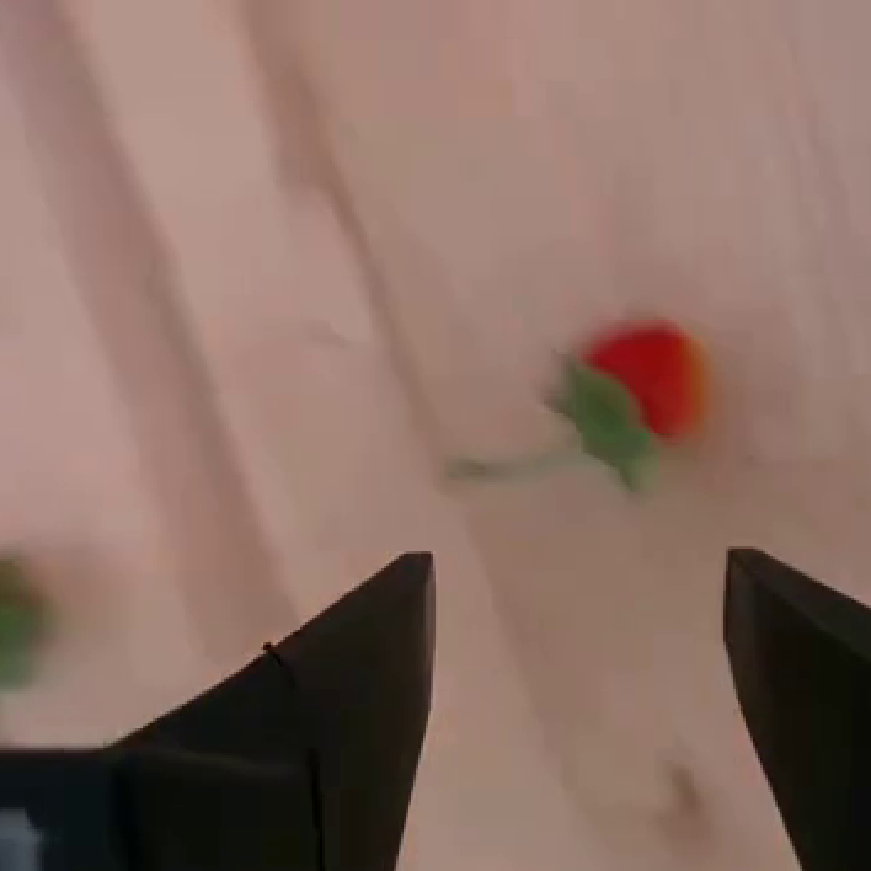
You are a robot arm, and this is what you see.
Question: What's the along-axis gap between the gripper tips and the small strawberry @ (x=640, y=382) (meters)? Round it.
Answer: It's 0.05 meters.

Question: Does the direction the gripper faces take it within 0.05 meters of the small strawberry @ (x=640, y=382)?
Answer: Yes.

